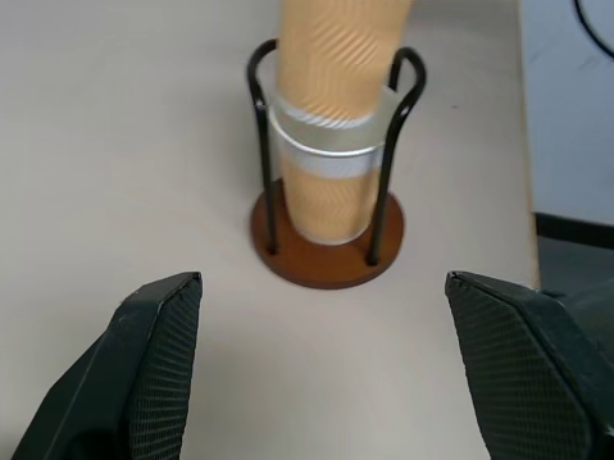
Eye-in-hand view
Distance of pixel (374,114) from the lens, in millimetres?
257 millimetres
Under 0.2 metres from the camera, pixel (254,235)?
no
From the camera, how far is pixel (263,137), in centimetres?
26.7 centimetres
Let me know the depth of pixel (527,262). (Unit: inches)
12.8 inches
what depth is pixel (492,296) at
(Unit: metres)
0.086 metres
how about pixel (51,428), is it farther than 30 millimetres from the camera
yes
